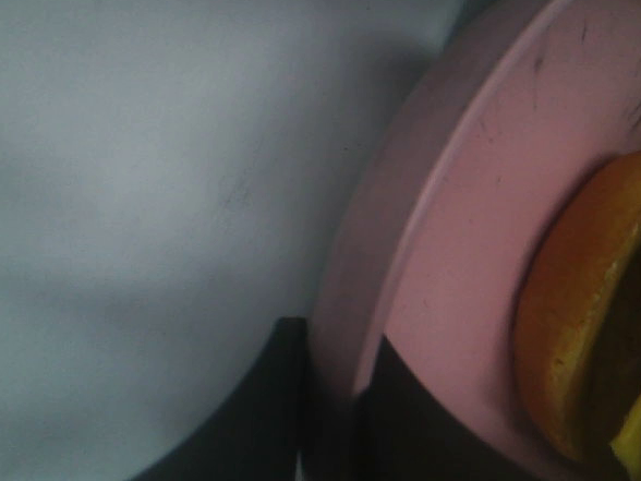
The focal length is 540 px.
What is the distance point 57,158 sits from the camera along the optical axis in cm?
16.0

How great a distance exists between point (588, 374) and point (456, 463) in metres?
0.106

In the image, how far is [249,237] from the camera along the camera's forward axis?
213mm

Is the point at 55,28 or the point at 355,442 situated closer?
the point at 355,442

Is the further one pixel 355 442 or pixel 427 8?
pixel 427 8

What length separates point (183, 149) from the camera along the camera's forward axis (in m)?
0.185

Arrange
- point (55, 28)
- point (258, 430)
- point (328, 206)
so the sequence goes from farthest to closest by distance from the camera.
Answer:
1. point (328, 206)
2. point (55, 28)
3. point (258, 430)

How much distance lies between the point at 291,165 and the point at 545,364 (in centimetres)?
11.5

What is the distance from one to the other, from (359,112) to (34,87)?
0.122 metres

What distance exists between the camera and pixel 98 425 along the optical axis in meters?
0.197

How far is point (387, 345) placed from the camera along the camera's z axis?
10.0 centimetres

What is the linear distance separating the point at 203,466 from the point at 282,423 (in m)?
0.015

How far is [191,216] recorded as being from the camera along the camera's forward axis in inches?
7.66

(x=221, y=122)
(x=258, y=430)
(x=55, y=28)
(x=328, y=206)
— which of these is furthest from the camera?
(x=328, y=206)

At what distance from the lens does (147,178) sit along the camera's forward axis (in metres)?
0.180

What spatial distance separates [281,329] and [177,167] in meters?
0.096

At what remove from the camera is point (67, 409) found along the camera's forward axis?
18.7 cm

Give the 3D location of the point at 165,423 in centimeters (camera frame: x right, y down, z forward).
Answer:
(-6.0, 7.0, 21.5)

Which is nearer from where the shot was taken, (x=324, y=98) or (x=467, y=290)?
(x=467, y=290)

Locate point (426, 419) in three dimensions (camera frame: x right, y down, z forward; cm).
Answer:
(1.5, 2.5, 7.8)

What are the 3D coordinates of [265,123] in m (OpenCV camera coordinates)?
(-0.021, -0.044, 0.202)

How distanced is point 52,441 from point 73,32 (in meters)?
0.132

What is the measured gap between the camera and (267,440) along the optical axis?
73 millimetres
